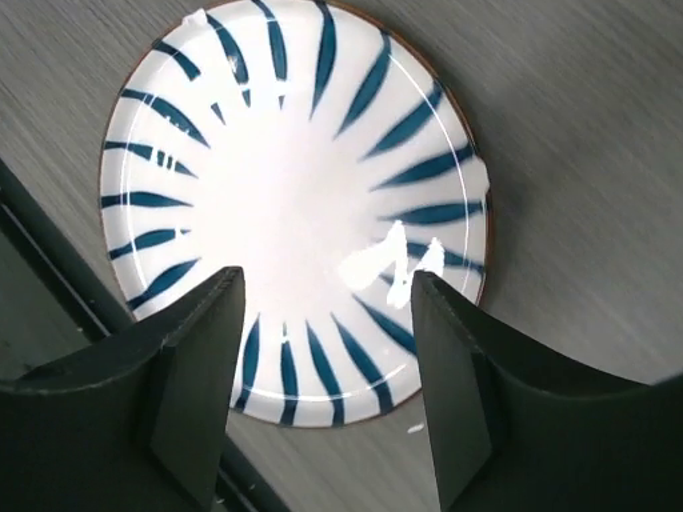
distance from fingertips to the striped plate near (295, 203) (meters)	0.10
